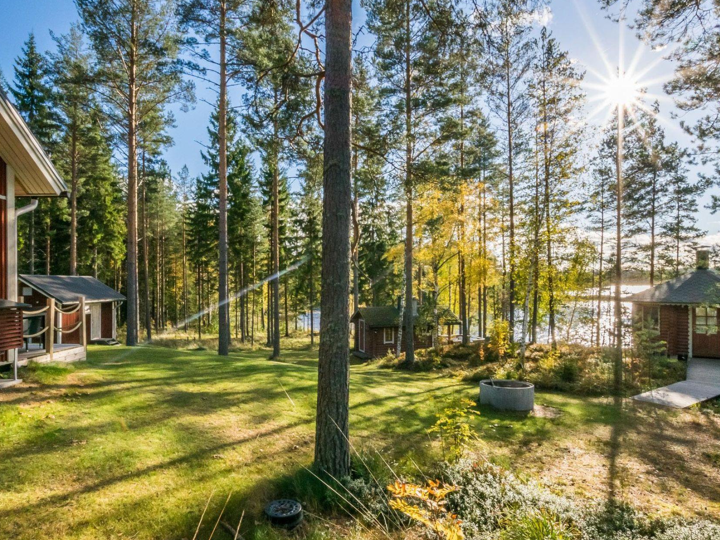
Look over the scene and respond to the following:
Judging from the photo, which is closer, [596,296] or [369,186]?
[369,186]

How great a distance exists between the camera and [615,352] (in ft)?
42.7

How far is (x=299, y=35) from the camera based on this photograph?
17.3 ft

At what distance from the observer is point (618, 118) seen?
44.6 ft

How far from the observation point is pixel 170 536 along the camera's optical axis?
3.29 meters

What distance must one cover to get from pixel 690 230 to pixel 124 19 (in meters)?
29.4

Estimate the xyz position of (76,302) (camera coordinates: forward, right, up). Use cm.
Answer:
(1291, -1034, -117)

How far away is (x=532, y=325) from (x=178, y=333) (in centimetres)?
2332

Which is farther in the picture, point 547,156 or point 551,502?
point 547,156

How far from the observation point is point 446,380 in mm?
12940

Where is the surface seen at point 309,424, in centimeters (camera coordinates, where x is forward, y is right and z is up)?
(646, -89, -270)

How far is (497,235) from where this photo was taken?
17.0 metres

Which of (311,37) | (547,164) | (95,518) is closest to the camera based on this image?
(95,518)

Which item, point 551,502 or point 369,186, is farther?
point 369,186

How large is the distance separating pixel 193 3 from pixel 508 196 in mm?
15035

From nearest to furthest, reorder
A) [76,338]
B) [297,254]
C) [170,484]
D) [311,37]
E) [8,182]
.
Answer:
[170,484] → [311,37] → [8,182] → [76,338] → [297,254]

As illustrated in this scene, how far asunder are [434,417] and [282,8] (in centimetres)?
811

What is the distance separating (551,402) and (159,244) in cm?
2819

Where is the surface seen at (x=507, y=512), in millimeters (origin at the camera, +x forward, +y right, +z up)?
(3989, 1512, -2519)

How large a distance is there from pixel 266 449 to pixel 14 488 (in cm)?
278

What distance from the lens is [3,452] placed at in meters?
4.15

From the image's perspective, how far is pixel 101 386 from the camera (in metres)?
6.87

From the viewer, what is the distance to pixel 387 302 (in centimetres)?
3289
